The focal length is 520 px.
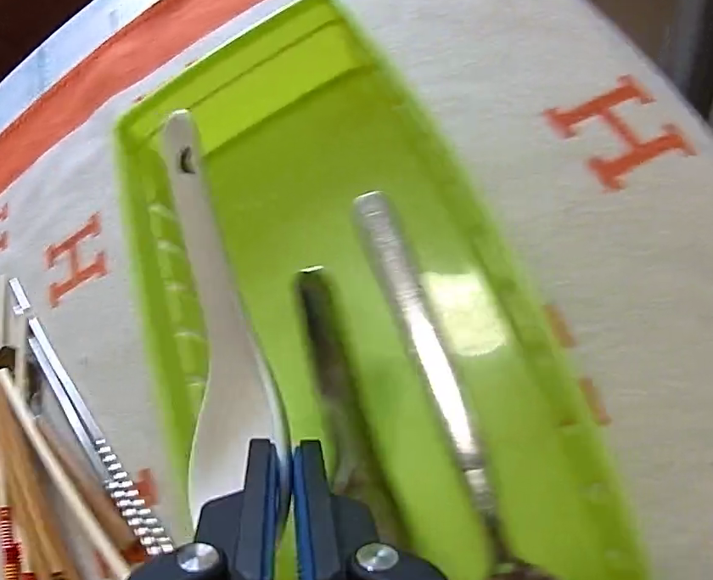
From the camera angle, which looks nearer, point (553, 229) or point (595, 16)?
point (553, 229)

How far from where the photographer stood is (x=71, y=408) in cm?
22.8

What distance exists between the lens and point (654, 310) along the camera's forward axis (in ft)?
0.524

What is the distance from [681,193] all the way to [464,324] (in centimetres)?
10.1

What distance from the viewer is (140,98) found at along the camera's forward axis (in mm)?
292

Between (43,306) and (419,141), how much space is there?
22.6 cm

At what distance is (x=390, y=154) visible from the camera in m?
0.212

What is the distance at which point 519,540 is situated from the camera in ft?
0.490

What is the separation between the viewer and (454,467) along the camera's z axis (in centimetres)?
16.5

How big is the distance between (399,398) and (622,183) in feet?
0.384

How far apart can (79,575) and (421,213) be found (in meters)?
0.228

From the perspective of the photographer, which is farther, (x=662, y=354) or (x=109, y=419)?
(x=109, y=419)

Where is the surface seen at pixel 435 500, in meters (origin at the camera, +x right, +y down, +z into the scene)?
(0.028, 0.070, 0.163)

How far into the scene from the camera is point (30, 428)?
0.218 m

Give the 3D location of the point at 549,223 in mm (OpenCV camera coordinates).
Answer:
(72, -25, 182)

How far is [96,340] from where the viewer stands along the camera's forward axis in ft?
0.782

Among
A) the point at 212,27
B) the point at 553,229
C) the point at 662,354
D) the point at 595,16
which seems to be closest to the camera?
the point at 662,354

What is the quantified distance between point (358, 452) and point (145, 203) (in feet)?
0.442

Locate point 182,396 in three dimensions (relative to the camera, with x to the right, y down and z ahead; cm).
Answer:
(-5.8, 3.6, 16.5)

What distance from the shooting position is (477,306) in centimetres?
17.9

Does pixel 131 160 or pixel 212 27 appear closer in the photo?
pixel 131 160

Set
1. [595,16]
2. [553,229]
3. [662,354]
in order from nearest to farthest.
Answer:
[662,354]
[553,229]
[595,16]

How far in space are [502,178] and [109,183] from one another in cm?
21.6
